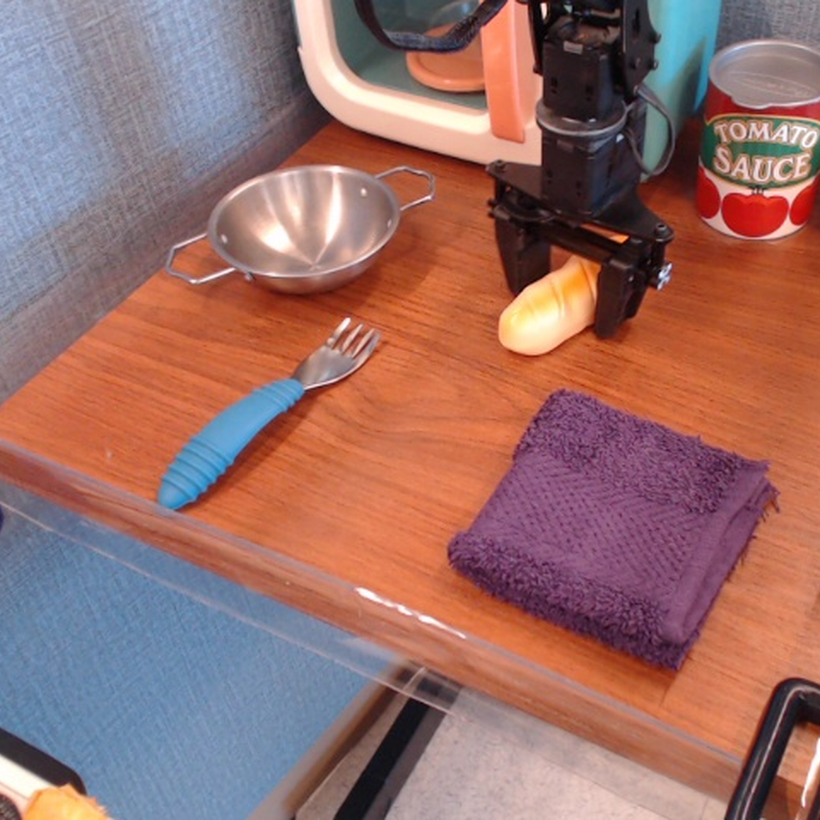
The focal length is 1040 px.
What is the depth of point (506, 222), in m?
0.508
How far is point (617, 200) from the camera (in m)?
0.487
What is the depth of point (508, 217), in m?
0.505
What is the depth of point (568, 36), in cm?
43.2
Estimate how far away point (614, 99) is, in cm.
44.9
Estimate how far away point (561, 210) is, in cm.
48.0
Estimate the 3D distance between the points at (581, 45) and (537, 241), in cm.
12.3
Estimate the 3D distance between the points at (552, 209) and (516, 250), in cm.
4.1
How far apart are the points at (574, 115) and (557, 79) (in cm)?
1.7
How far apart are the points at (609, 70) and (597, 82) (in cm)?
0.7
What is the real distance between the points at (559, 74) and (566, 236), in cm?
8.6
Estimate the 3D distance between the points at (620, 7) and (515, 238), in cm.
13.5
